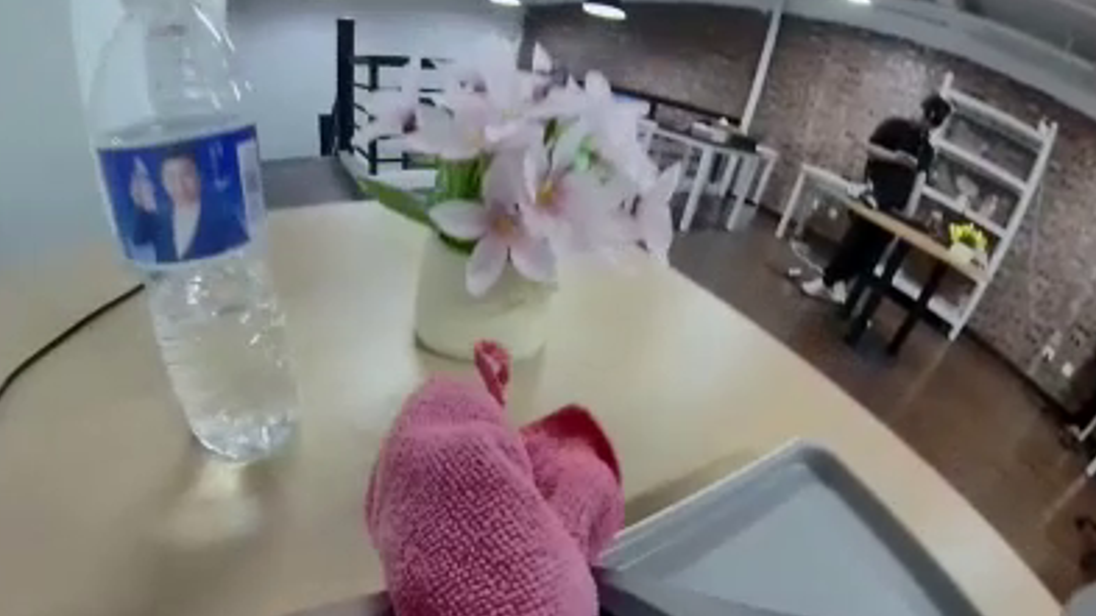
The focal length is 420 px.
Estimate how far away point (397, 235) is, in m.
0.461
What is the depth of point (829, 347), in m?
2.121
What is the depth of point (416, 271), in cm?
39.8
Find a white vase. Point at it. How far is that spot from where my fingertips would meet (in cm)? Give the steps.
Where the fingertips would meet: pixel (523, 557), depth ~ 11.0 cm
White vase: pixel (455, 319), depth ~ 27.7 cm
Ahead = object depth - fingertip depth = 27.7 - 11.0 = 16.7 cm
Right of the fingertips ~ -3.3 cm
Down from the fingertips ~ -8.3 cm
Straight-line distance = sqrt(ahead**2 + right**2 + down**2) = sqrt(16.7**2 + (-3.3)**2 + (-8.3)**2) = 18.9 cm
